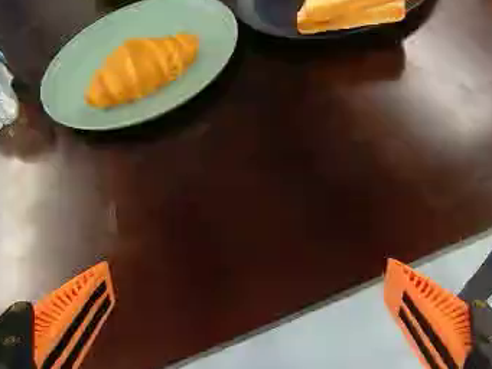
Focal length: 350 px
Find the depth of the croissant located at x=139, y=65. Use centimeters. The camera is 37.6 cm from the croissant located at x=139, y=65.
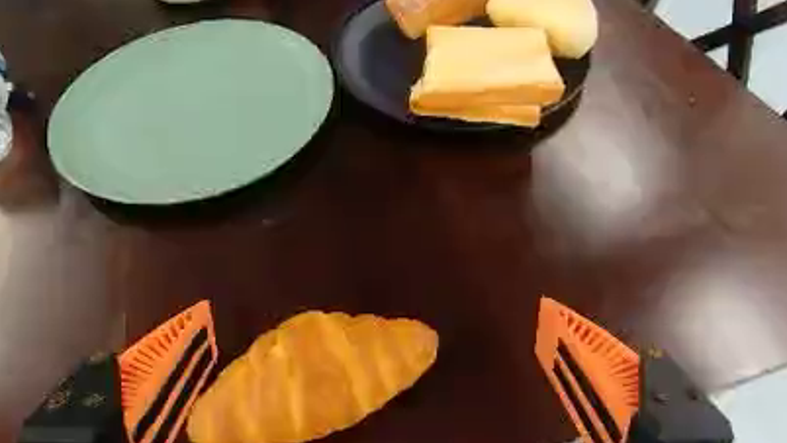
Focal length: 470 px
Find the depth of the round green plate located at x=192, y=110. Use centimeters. The camera is 44.0 cm from the round green plate located at x=192, y=110.
